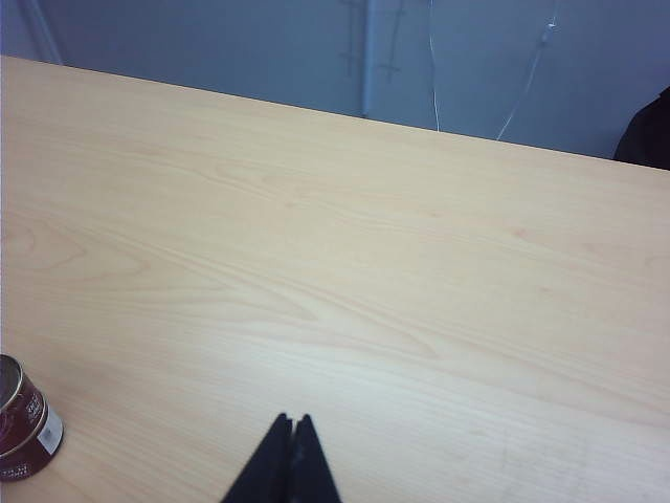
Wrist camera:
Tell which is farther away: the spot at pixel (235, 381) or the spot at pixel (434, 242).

That would be the spot at pixel (434, 242).

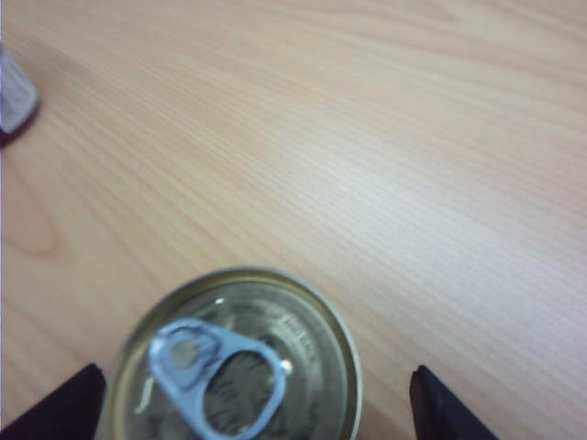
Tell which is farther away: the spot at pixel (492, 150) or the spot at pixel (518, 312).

That would be the spot at pixel (492, 150).

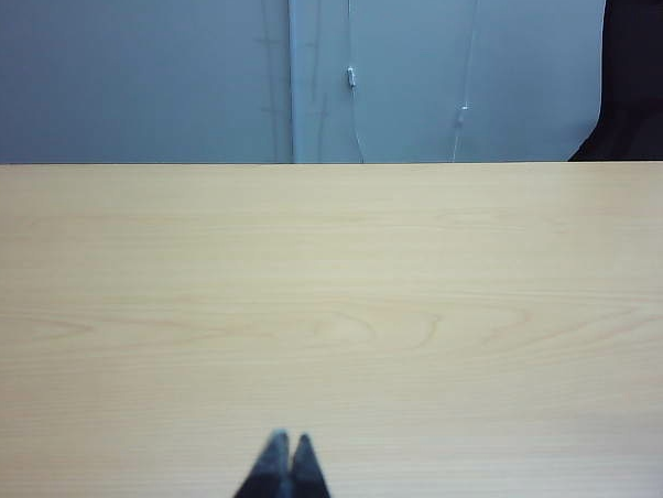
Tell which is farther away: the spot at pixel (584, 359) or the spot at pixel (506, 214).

That would be the spot at pixel (506, 214).

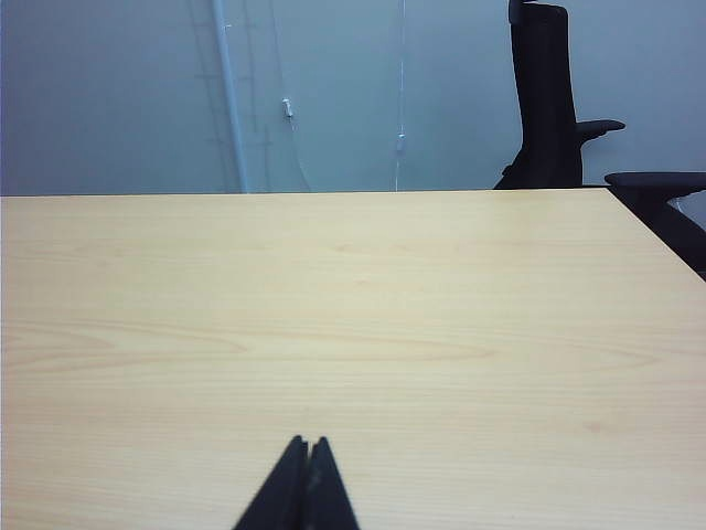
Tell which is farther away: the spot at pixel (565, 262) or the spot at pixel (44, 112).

That would be the spot at pixel (44, 112).

